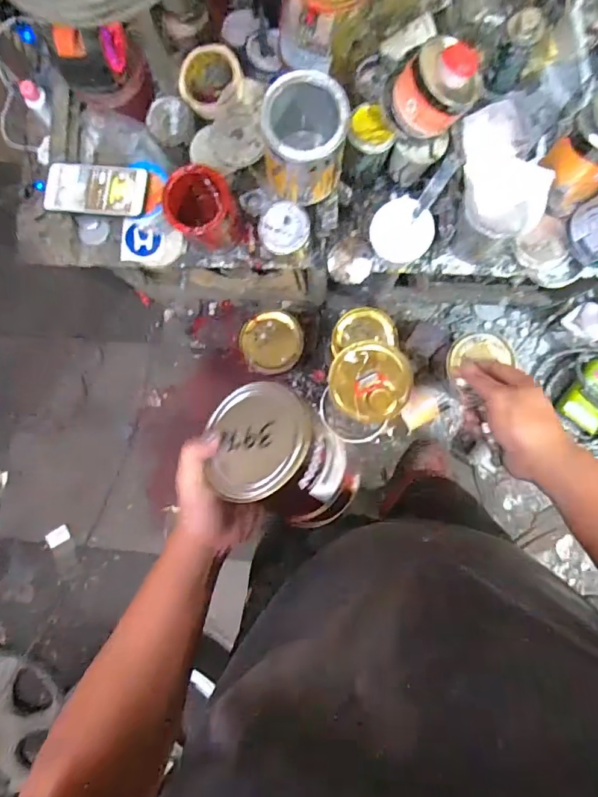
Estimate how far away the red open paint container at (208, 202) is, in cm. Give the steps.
Opposite edges: (203, 165), (203, 248)
Actual size ≈ 13.1 cm
Size in the image = 248 - 165 = 83 px
Focal length ≈ 470 px
Depth = focal length · actual size / size in the image = 470 · 13.1 / 83 = 74.2 cm
